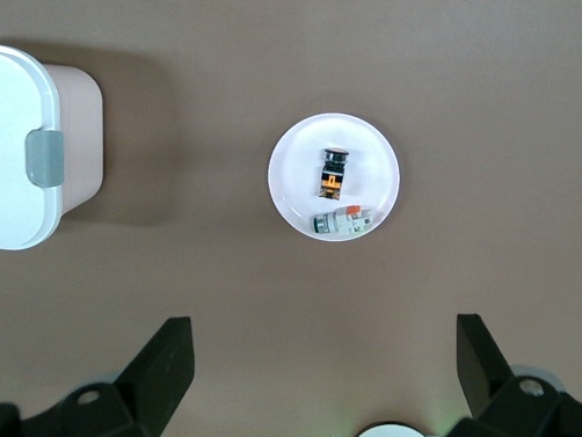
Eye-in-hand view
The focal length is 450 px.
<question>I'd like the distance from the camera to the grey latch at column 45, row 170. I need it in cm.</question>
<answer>49.9</answer>
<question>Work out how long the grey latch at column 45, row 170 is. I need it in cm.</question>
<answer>6.4</answer>
